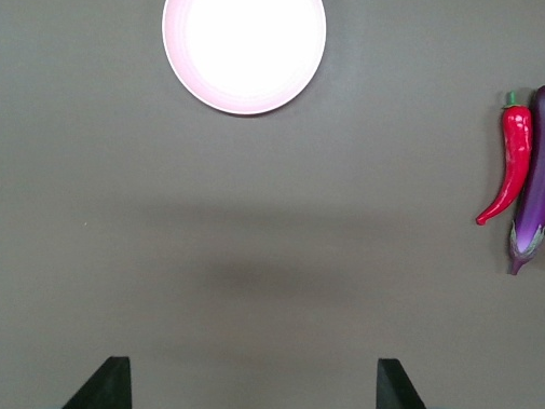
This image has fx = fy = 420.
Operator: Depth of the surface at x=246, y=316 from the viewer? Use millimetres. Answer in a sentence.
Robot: From the lens, the surface at x=246, y=316 is about 600 mm away.
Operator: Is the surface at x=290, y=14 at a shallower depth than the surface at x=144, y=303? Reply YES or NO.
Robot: YES.
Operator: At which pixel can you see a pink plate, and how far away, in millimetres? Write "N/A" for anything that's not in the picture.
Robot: x=243, y=28, 518 mm
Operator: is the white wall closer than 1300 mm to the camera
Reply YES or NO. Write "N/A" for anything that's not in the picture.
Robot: N/A
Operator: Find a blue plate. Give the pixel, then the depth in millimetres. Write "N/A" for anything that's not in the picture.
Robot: N/A
